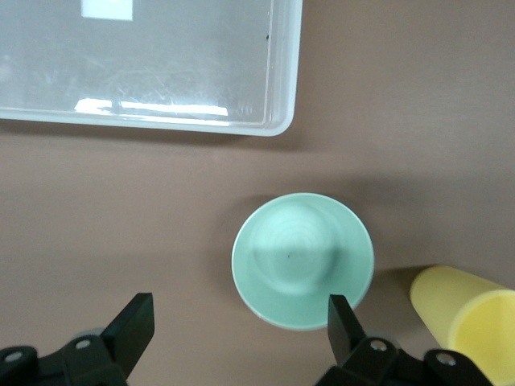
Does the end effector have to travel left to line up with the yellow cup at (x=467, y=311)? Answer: no
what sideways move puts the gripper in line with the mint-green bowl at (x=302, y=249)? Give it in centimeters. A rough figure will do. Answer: 5 cm right
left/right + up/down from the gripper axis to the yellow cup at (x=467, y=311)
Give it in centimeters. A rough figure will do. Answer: 17 cm right and 3 cm down
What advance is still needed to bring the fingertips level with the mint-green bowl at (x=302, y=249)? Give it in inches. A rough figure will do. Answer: 6 in
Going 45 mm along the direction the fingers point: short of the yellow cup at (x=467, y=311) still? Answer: yes
